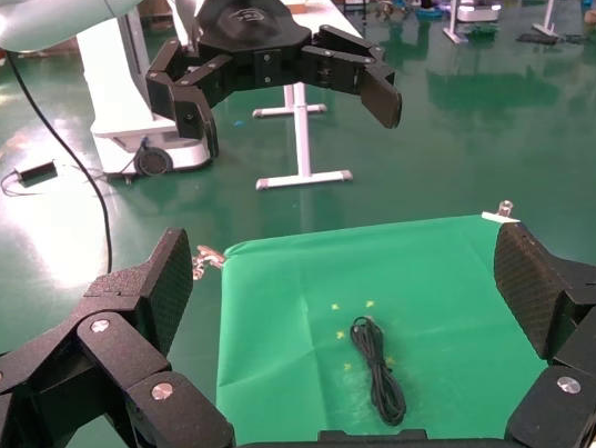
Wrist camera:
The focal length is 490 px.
Say the depth of the surface at (x=66, y=375).
Answer: About 9.5 cm.
Say the depth of the surface at (x=403, y=371).
Answer: About 69.3 cm.
Say the depth of the surface at (x=460, y=341).
Answer: About 73.3 cm.
Say the depth of the surface at (x=476, y=335).
Answer: About 74.2 cm.
Say the depth of the surface at (x=468, y=371).
Answer: About 68.7 cm.
Say the depth of the surface at (x=486, y=255).
Answer: About 90.2 cm.
Next, the distance between the surface at (x=486, y=255) and the surface at (x=66, y=375).
Answer: My estimate is 90.1 cm.
